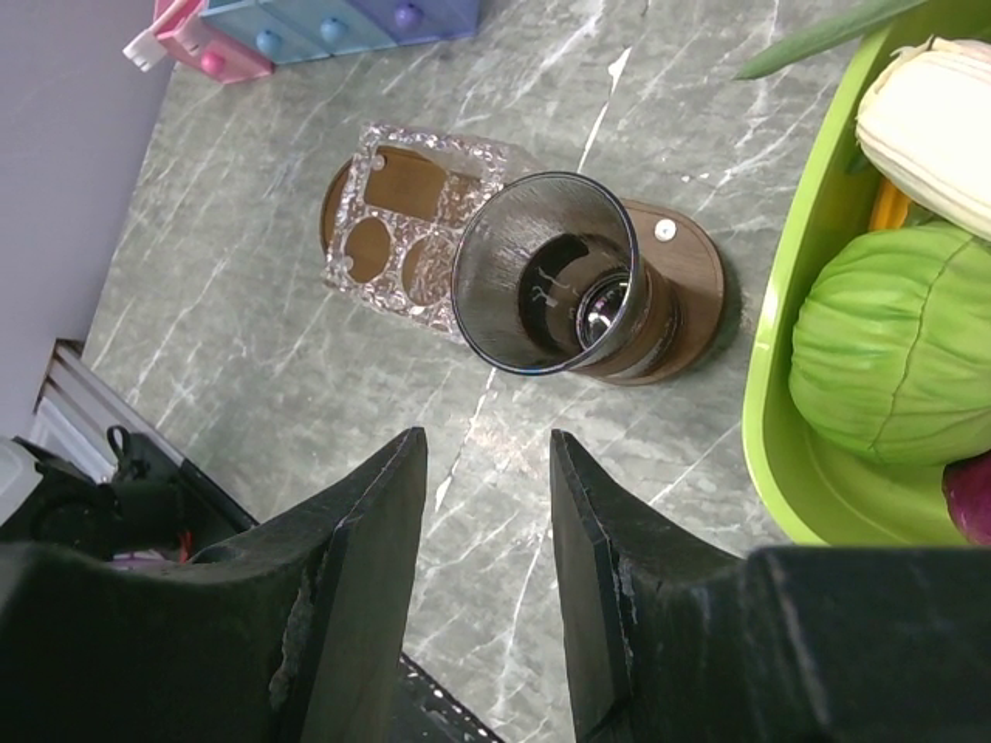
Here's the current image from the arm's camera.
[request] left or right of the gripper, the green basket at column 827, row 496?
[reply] Right
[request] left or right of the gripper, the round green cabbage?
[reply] Right
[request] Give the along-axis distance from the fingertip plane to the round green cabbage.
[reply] Approx. 5.3 cm
